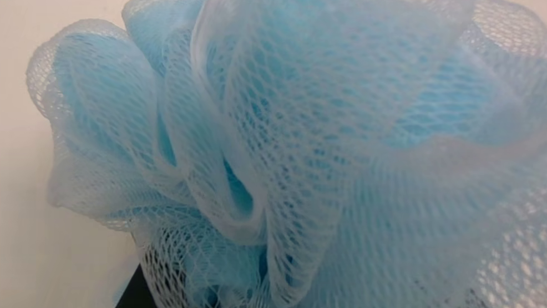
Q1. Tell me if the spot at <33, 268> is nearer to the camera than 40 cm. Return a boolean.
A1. True

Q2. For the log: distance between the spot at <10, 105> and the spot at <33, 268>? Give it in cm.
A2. Looks like 9.1 cm.

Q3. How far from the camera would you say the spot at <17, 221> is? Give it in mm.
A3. The camera is 187 mm from the spot at <17, 221>.

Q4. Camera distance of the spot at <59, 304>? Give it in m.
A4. Maybe 0.187 m.

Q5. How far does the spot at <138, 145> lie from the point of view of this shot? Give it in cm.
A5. Depth: 8.0 cm.

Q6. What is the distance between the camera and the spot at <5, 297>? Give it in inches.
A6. About 7.3 in from the camera.

